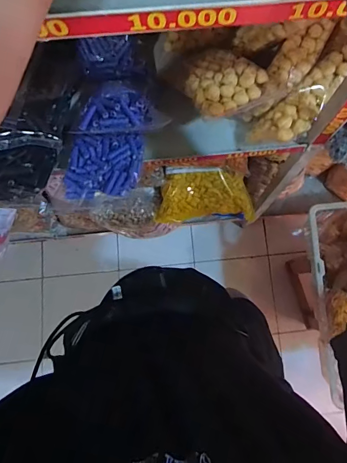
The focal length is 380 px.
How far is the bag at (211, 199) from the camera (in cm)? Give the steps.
Edges: (155, 215), (254, 212)
Physical span ≈ 25.1 cm
Apparent span = sqrt((254 - 155)^2 + (215 - 212)^2) = 99 px
Distance = focal length * physical span / apparent span = 380 * 25.1 / 99 = 96.3 cm
